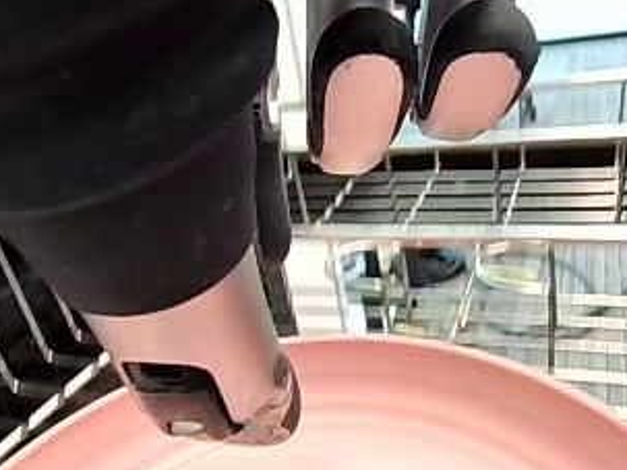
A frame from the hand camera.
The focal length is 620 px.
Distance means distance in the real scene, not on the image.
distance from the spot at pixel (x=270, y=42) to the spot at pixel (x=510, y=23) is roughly 2.8in
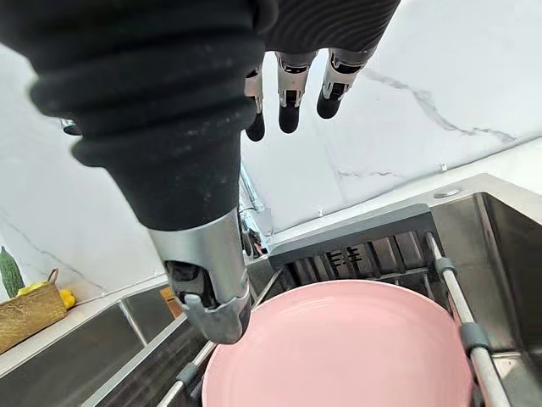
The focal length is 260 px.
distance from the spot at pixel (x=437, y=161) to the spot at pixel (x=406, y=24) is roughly 8.1in
